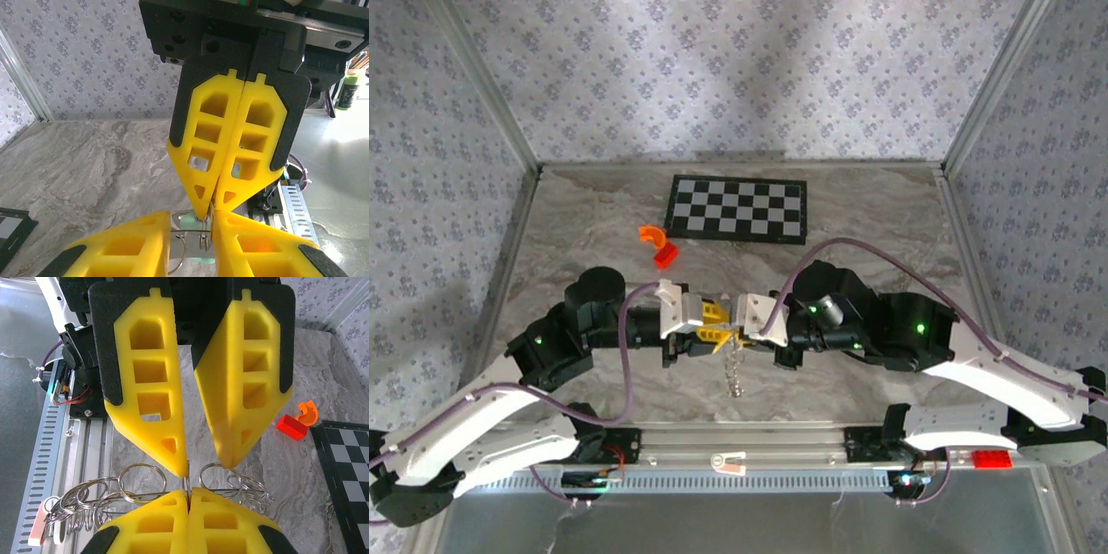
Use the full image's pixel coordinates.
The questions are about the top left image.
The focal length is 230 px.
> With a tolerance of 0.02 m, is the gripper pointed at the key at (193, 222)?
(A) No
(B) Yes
(B)
